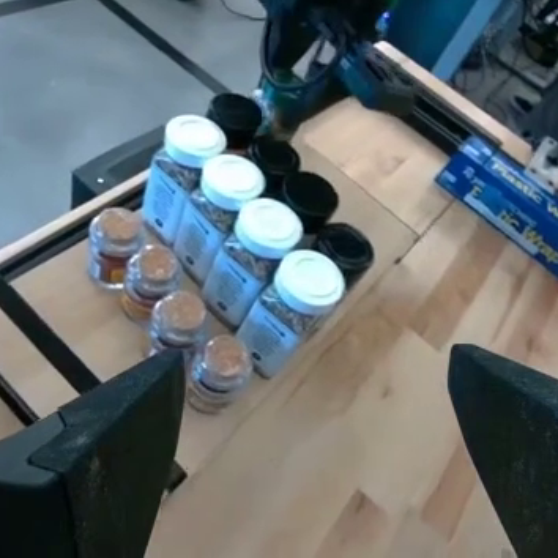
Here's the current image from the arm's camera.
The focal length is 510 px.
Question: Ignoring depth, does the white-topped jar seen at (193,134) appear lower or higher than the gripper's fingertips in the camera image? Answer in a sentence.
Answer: In the camera image, the white-topped jar seen at (193,134) appears higher than the gripper's fingertips.

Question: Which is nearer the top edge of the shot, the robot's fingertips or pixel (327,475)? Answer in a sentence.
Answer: The robot's fingertips are nearer the top of the shot than pixel (327,475).

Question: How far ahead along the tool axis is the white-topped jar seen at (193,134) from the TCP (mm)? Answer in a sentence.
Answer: Looking down the gripper's axis, the fingertips are behind the white-topped jar seen at (193,134) by 295 mm.

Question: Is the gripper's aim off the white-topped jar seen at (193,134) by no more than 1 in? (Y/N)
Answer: N.

